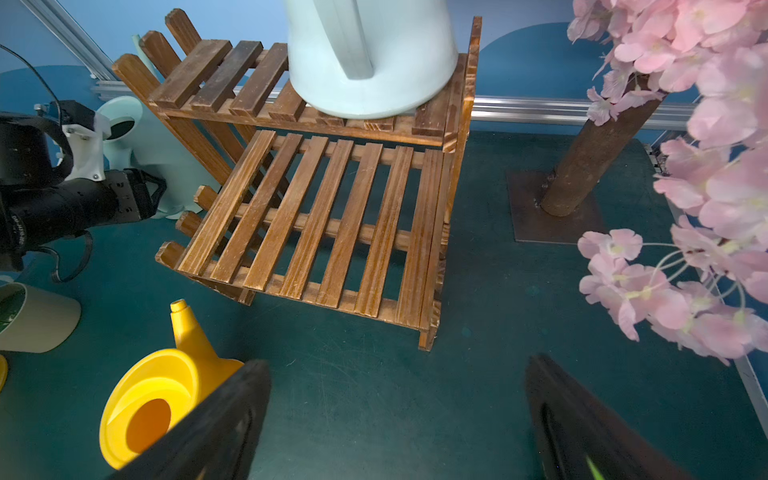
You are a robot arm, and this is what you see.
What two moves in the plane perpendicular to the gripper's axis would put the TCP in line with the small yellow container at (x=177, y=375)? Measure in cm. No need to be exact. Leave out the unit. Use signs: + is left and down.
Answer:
(22, 17)
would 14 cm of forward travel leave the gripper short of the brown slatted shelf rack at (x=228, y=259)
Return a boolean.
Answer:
True
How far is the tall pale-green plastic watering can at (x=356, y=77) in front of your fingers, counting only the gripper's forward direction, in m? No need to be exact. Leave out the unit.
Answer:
0.14
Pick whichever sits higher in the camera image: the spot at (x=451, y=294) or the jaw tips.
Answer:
The spot at (x=451, y=294)
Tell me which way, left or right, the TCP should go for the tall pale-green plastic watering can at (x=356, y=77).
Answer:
left
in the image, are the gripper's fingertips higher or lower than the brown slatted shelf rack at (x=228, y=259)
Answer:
Lower
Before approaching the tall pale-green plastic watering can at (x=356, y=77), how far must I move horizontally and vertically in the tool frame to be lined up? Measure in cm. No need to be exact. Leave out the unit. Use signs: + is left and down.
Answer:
(2, -9)
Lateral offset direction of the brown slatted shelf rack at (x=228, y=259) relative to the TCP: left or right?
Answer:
left
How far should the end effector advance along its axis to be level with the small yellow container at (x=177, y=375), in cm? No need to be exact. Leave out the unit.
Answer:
13
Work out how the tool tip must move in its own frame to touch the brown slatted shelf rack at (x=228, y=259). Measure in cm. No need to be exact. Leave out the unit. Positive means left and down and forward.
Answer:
(18, 8, 20)
